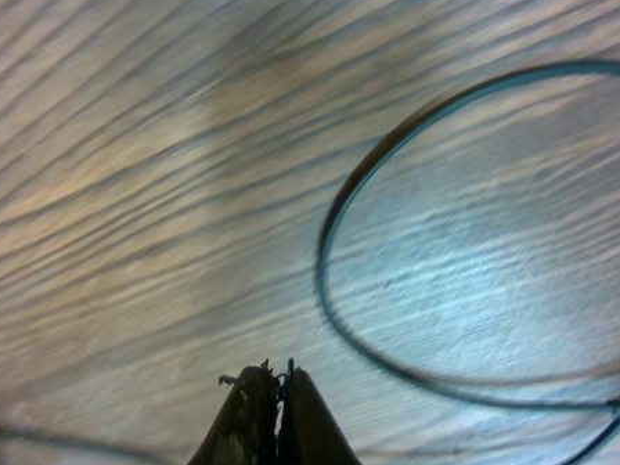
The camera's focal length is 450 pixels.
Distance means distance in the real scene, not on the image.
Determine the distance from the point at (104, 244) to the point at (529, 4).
16.2 centimetres.
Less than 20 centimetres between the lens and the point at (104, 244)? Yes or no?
Yes.
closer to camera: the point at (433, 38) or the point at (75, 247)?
The point at (433, 38).
